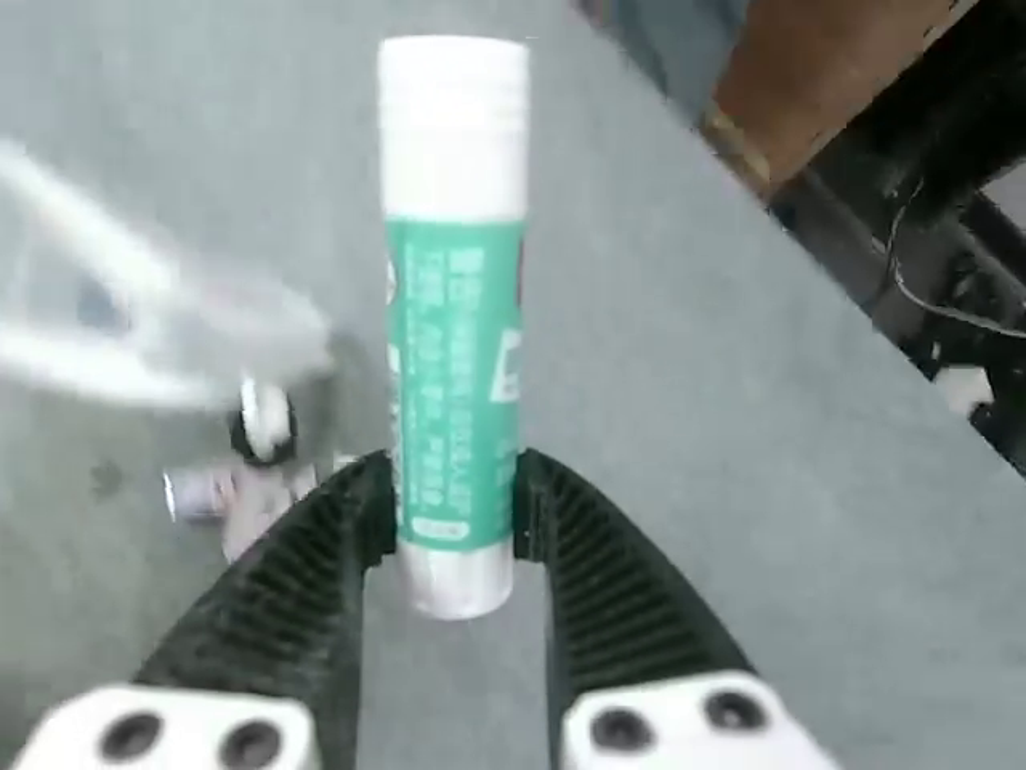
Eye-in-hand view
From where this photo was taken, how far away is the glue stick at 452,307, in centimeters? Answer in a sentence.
From the viewpoint of this photo, the glue stick at 452,307 is 11.3 centimeters away.
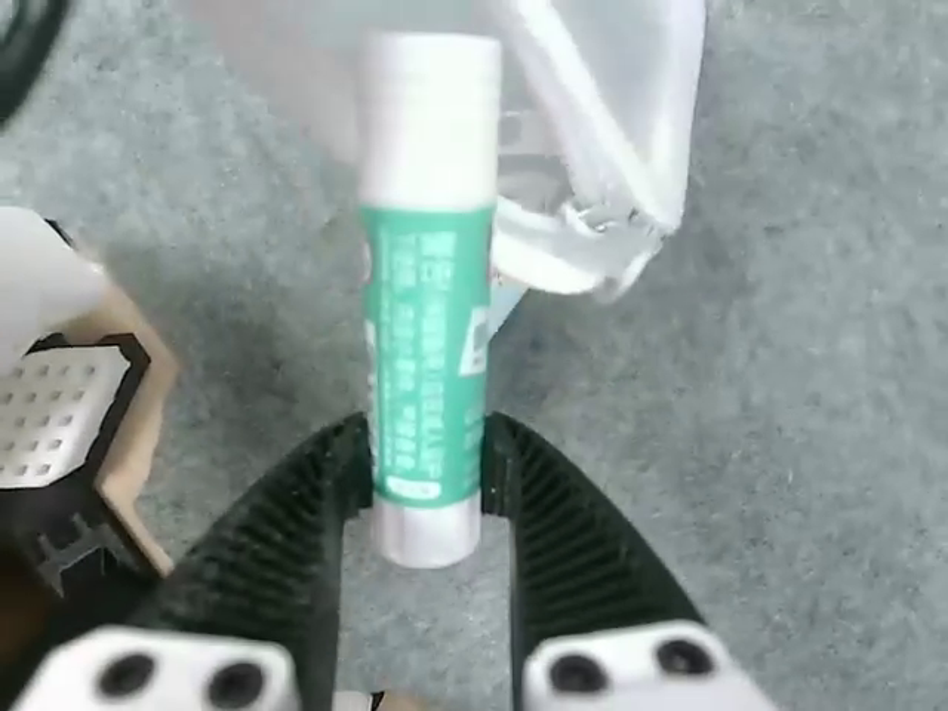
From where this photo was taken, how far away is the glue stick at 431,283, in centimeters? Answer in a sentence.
From the viewpoint of this photo, the glue stick at 431,283 is 11.1 centimeters away.
